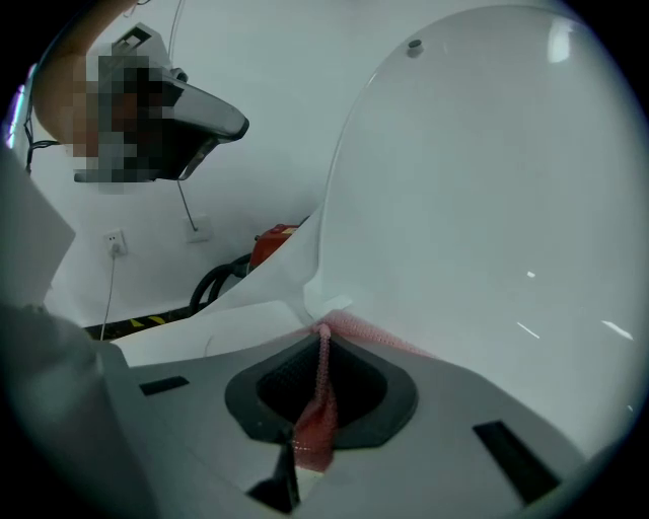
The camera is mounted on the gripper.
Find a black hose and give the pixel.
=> [212, 279]
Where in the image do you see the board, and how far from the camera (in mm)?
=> I can't find the board in this picture.
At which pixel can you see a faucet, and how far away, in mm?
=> I can't answer that: there isn't a faucet in the photo.
